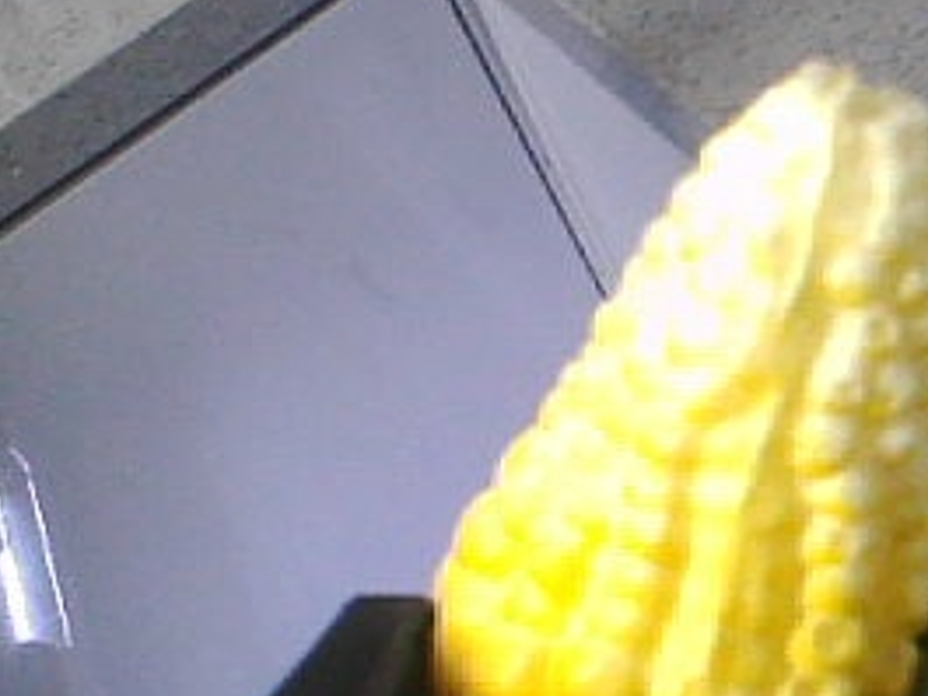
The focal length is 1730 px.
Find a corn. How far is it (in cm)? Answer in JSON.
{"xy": [691, 564], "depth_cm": 10.1}
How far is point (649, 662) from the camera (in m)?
0.100
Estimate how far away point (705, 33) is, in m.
0.621
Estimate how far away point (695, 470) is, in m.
0.102
